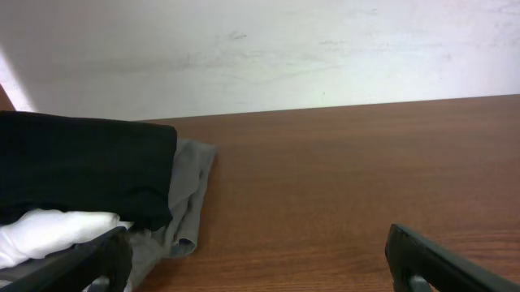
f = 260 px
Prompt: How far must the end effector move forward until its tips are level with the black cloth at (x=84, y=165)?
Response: Approximately 17.3 centimetres.

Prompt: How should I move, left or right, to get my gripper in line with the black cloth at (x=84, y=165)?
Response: Left.

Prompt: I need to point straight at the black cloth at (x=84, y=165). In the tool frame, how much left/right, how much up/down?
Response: 19.0 centimetres left and 6.9 centimetres down.

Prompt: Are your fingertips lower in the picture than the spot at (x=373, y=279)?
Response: No.

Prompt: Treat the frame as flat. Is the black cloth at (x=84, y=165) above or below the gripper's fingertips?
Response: Above.

